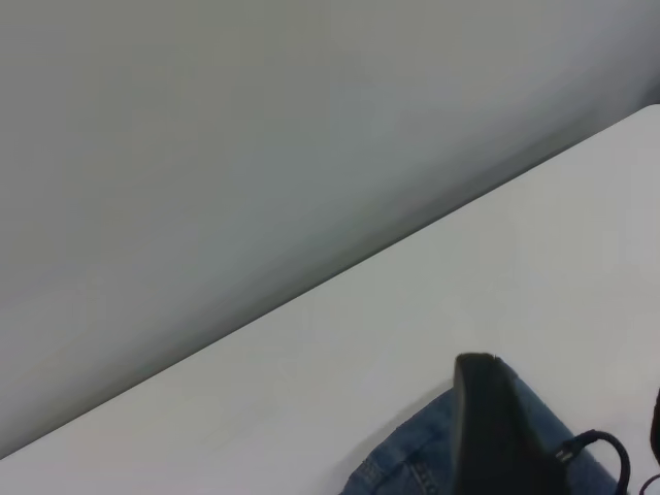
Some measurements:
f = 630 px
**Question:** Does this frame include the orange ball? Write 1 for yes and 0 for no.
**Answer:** 0

**Question:** Where in the image can you see a grey wall? Don't guess: give "None" if it isn't shown.
**Answer:** (206, 156)

